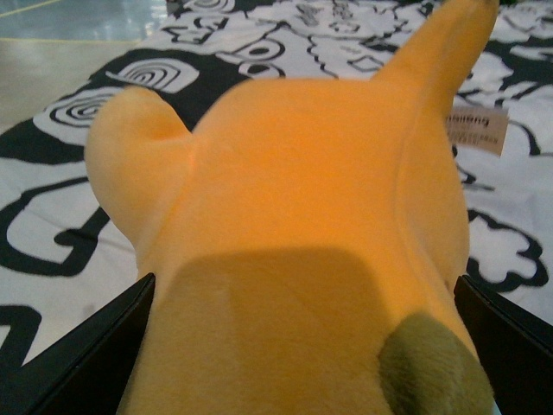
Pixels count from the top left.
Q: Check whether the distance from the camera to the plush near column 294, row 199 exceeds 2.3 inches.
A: Yep
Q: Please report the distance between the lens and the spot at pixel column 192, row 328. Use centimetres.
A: 7.7 centimetres
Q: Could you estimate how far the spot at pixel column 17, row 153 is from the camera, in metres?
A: 0.334 metres
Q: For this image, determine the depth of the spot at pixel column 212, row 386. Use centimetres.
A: 6.8 centimetres
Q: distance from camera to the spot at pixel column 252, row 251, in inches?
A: 3.2 inches
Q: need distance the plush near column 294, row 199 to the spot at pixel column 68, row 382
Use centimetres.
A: 6.1 centimetres
